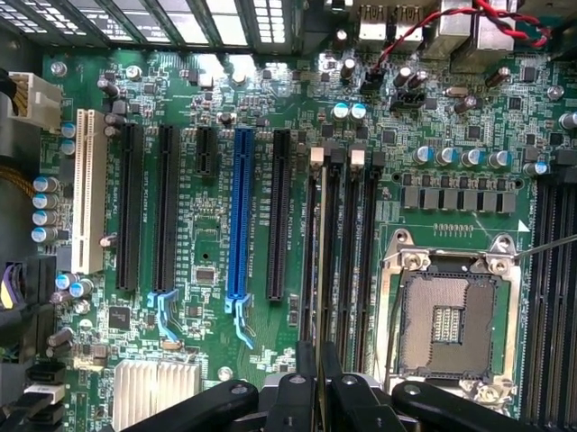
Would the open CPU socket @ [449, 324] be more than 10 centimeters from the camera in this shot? Yes
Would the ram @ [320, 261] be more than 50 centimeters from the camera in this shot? No
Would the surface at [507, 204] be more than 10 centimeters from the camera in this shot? Yes
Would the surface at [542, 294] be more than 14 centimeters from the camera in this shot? Yes
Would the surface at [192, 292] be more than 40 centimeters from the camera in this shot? No
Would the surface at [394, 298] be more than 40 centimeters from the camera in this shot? No
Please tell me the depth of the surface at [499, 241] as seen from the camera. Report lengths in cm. Around 19.2 centimeters
